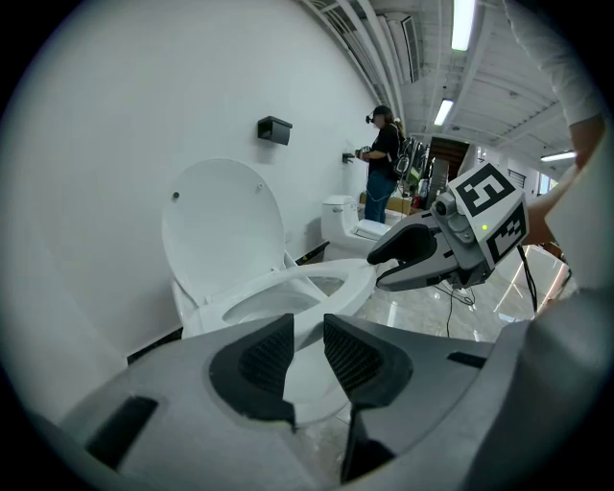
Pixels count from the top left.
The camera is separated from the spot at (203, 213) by 34.6 cm.
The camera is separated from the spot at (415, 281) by 13.1 cm.
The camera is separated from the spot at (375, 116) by 111.8 cm.
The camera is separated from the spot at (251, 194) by 43.5 cm.
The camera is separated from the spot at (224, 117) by 50.2 cm.
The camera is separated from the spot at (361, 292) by 14.7 cm.
